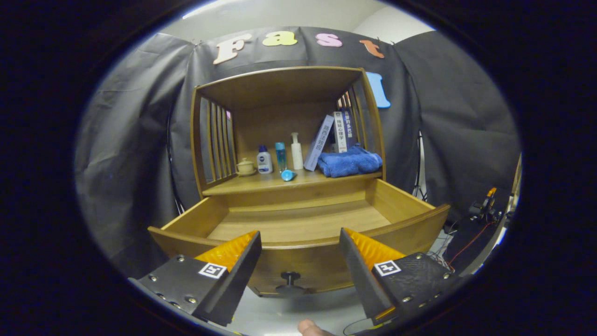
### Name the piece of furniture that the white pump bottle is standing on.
The wooden cabinet's shelf

### How far is the cabinet at 280,88 away from the small lidded cup at 246,166 (inches)? Leave out the unit.
16

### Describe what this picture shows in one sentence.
A two-jawed gripper with orange pads faces a small wooden cabinet with an open, empty drawer and a shelf holding bottles, a cup, books or boxes and a blue cloth, with dark sheeting and colourful letters behind it.

### Next: the wooden drawer at 298,224 or the blue cap at 262,149, which is closer to the camera?
wooden drawer

### Estimate the distance from the camera to the cabinet at 280,88. I need it in inches. Leave out the unit.
19

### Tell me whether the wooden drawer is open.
Yes, the drawer is pulled open.

